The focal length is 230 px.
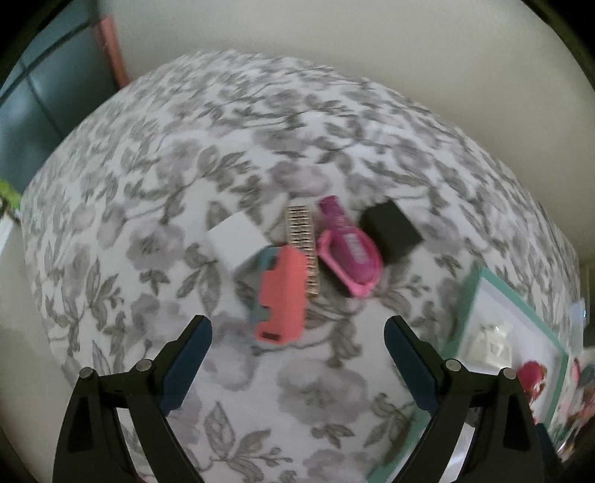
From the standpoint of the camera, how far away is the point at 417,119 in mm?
303

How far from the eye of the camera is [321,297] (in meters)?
0.189

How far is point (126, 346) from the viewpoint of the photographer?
0.159m

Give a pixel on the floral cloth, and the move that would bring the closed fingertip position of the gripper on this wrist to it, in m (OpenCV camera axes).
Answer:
(260, 130), offset (-0.047, -0.196, 0.132)

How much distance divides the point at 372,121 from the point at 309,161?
143mm

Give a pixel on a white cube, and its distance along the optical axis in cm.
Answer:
(236, 240), 17.6 cm

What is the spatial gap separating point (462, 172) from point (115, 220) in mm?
477

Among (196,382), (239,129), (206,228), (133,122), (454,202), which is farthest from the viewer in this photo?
(133,122)

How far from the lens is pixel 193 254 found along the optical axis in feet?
0.650

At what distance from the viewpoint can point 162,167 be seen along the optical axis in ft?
0.784

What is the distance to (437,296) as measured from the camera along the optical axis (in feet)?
0.627

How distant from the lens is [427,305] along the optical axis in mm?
187

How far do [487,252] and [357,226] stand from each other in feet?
0.594

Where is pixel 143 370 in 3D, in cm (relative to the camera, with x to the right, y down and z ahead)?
(-5.6, 4.3, 6.2)

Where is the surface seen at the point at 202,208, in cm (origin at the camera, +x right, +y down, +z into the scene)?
(-9.6, -4.8, 21.7)

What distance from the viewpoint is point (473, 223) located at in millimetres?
224

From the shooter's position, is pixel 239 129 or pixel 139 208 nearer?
pixel 139 208

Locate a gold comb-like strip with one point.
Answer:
(302, 245)

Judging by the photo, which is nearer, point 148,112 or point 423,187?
point 423,187

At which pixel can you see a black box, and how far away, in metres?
(391, 229), 0.184 metres

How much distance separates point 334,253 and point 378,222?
47 mm
